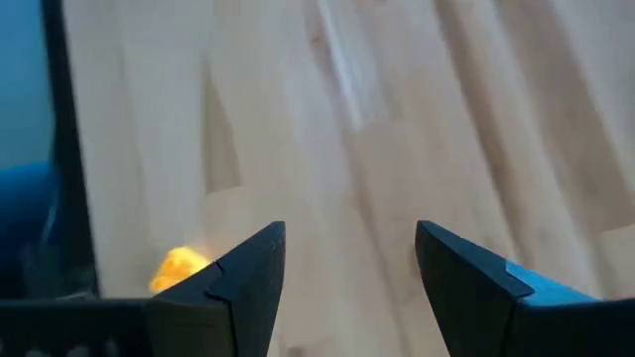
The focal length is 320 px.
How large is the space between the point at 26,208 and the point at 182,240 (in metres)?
0.14

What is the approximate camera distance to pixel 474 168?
0.777 ft

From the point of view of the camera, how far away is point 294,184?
0.25 m

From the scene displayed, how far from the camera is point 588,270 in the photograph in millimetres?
221

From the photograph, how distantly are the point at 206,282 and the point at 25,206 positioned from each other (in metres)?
0.30

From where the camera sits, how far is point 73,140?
0.27 m

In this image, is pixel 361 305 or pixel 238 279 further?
pixel 361 305

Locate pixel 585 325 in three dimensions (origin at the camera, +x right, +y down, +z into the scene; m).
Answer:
(0.037, 0.020, 0.045)

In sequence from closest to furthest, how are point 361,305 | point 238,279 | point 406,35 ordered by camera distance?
point 238,279
point 361,305
point 406,35

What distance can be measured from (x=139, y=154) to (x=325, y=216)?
0.16 m

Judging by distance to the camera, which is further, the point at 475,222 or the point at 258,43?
the point at 258,43

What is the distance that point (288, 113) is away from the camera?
0.840 feet

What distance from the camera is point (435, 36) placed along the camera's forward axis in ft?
0.83

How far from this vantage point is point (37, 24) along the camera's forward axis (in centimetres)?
29.2

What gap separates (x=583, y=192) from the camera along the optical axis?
22.8cm

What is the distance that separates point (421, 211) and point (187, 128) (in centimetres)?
19.7

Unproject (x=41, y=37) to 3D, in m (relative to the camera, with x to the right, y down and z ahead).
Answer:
(-0.258, -0.130, 0.290)

